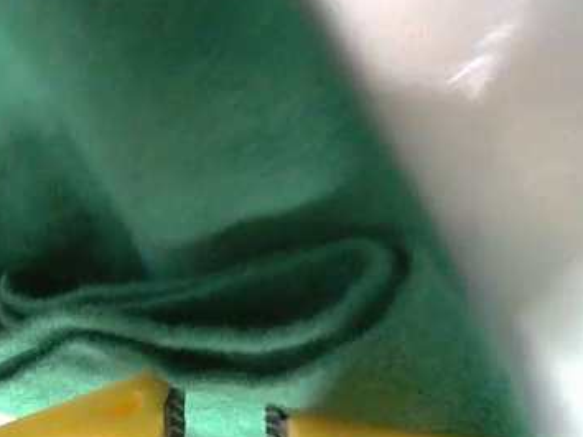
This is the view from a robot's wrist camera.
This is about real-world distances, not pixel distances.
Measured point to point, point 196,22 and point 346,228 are 3.1 centimetres apart.
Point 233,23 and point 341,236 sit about 2.9 centimetres from each other.
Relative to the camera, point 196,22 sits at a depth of 6.6 centimetres.
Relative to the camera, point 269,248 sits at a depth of 8.4 centimetres.
